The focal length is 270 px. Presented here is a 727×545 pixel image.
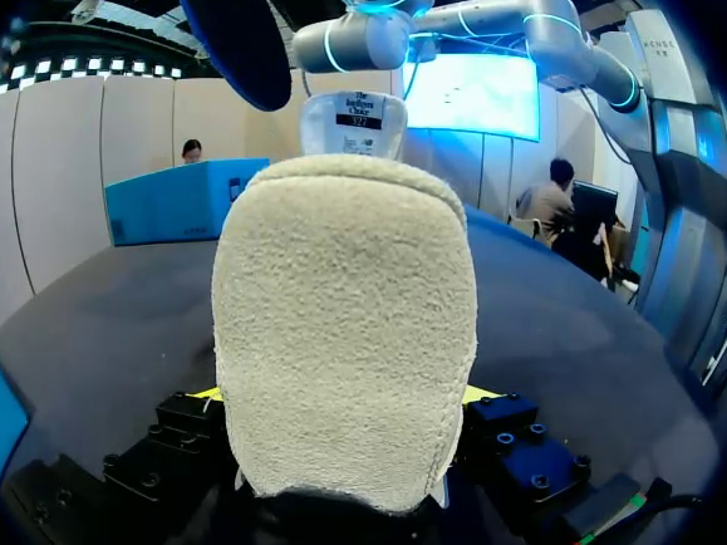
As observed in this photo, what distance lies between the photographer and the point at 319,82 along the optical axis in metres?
1.997

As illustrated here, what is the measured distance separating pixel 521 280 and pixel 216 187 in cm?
49.7

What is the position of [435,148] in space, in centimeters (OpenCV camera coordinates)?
(61.1, -103.9, 201.2)

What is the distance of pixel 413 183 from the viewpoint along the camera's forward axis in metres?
0.049

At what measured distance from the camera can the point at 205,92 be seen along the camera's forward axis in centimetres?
180.3

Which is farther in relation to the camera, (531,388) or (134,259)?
(134,259)

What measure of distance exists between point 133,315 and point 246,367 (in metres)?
0.251

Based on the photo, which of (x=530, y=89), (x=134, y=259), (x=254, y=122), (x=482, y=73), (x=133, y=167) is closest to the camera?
(x=134, y=259)

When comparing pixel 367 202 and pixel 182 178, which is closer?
pixel 367 202

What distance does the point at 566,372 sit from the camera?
15.0 centimetres

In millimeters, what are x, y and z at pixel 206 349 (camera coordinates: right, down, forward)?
(-115, 57, 166)

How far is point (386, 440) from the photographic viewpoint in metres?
0.046

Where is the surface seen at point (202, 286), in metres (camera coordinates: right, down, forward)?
(-0.178, 0.015, 0.256)

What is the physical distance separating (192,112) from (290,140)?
3.470ft

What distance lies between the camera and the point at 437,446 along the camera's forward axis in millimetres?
47

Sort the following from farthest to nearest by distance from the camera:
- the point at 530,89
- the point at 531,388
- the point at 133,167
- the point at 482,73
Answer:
1. the point at 133,167
2. the point at 482,73
3. the point at 530,89
4. the point at 531,388

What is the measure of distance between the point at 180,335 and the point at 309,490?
0.193 m

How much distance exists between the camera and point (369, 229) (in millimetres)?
46

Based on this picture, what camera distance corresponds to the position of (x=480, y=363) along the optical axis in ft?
0.551

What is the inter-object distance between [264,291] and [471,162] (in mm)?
2317

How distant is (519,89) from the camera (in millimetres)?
1257

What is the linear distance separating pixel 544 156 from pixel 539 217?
0.623 meters
